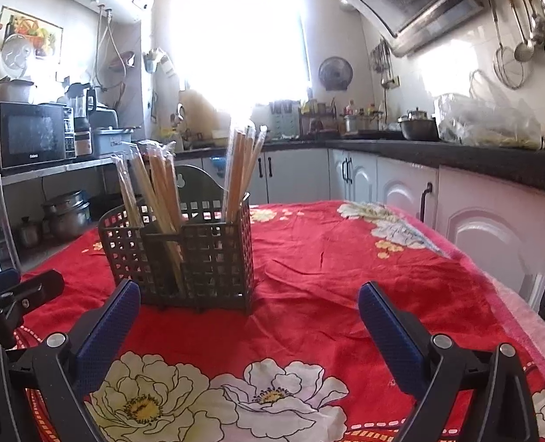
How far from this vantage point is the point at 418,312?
0.248m

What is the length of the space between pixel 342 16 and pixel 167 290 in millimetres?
2609

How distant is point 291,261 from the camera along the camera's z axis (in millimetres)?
388

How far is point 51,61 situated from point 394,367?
6.460ft

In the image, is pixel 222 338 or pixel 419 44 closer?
pixel 222 338

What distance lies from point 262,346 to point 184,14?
286.9 centimetres

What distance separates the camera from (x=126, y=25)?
5.218ft

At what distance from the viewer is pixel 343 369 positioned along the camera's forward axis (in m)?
0.195

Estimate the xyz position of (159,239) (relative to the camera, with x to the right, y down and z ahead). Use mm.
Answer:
(-120, 20, 272)

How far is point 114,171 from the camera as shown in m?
1.705

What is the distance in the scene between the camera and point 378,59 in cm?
176.1

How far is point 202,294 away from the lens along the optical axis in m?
0.295

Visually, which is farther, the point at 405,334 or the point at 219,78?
the point at 219,78

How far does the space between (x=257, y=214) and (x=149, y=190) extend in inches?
13.20

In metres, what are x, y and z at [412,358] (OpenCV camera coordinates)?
(0.044, 0.042, 0.067)

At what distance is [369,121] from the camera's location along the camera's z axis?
1493 mm

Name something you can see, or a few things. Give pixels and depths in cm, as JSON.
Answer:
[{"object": "gridded caddy", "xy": [181, 254], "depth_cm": 28.5}]

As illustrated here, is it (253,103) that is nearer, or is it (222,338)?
(222,338)
